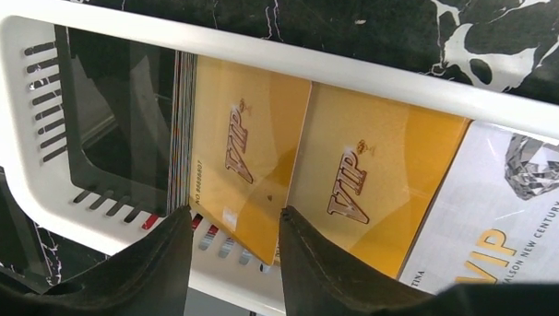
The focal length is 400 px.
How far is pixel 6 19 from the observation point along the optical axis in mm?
133

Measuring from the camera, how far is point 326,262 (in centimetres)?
9.1

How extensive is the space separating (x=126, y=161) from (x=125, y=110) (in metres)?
0.026

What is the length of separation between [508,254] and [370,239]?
4.5cm

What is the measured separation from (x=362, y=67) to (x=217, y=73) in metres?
0.059

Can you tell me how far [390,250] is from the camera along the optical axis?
0.506ft

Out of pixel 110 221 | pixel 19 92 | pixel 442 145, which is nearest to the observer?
pixel 442 145

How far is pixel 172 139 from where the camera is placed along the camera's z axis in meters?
0.166

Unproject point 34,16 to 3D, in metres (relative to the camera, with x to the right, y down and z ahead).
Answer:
(-0.082, -0.048, 0.127)

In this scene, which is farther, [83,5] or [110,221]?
[110,221]

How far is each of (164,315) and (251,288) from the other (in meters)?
0.080

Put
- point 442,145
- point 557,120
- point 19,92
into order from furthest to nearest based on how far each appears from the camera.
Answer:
point 19,92 → point 442,145 → point 557,120

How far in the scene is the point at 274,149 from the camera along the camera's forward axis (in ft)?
0.480

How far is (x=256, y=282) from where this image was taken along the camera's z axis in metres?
0.166

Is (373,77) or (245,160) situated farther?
(245,160)

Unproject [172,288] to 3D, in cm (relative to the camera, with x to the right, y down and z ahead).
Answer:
(-2.7, 3.2, 9.6)

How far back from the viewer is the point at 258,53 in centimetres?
11.2

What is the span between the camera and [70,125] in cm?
17.4

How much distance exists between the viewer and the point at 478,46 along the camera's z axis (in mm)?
137

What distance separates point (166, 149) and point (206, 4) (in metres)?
0.061

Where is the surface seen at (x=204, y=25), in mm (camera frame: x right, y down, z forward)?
(-30, -52, 156)

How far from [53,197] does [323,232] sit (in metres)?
0.127

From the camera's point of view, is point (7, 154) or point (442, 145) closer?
point (442, 145)
